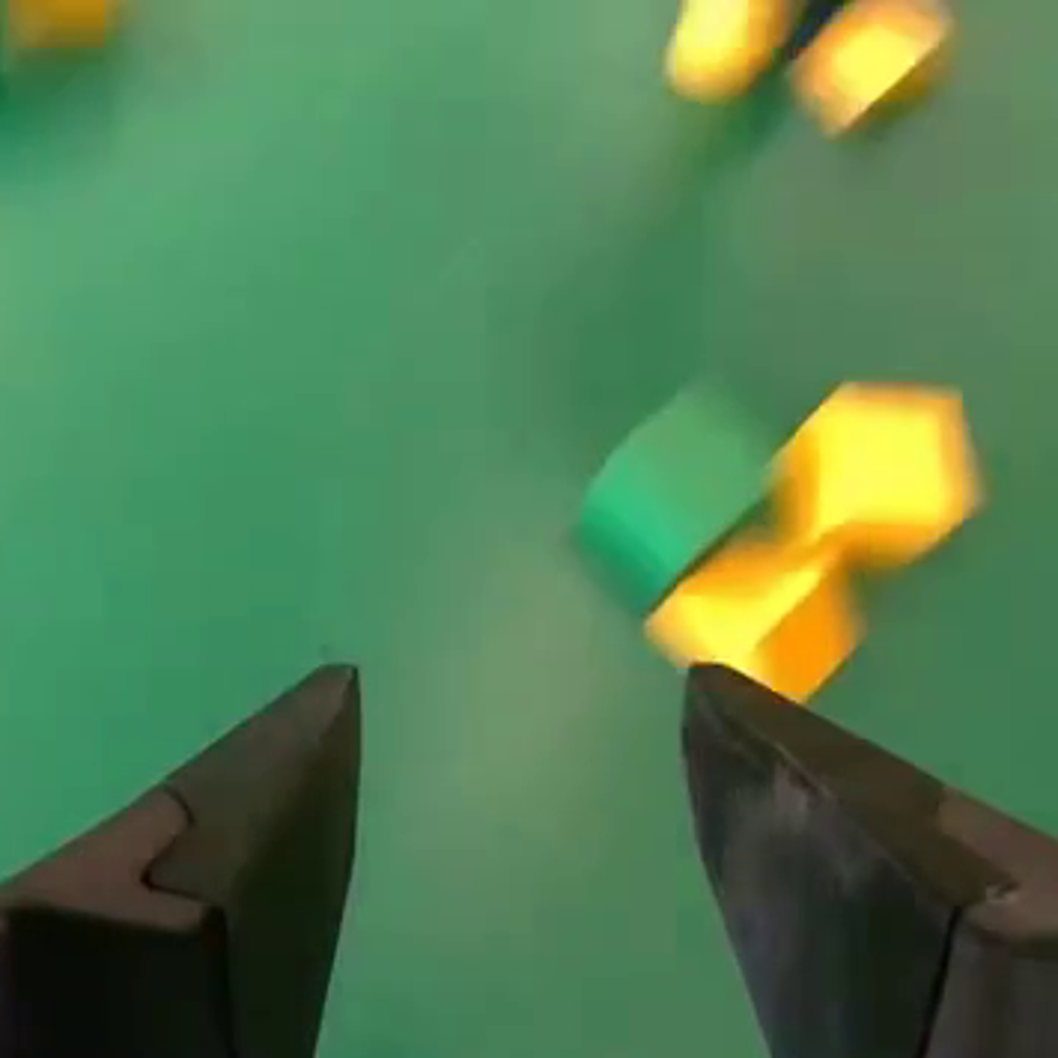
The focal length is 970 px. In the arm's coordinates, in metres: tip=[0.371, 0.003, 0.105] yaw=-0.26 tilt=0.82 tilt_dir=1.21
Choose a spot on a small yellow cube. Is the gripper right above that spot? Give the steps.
Small yellow cube: at (865, 64)
Going straight down, the gripper lands at: (440, 866)
Error right in the picture ≈ 0.133 m
Error up in the picture ≈ 0.243 m
Picture right, in the arm's axes = (cos(yaw), sin(yaw)) = (cos(-0.26), sin(-0.26)) = (0.966, -0.257)
Picture up, in the arm's axes = (-sin(yaw), cos(yaw)) = (0.257, 0.966)
Move = error right × picture right + error up × picture up = 0.133 × (0.966, -0.257) + 0.243 × (0.257, 0.966) = (0.191, 0.201) m
New position = tip + move = (0.371, 0.003) + (0.191, 0.201) = (0.562, 0.204) m
Length of the move = √(0.191² + 0.201²) = 0.277 m
Lined up (within 0.02 m)? 0.277 ≥ 0.02, so no
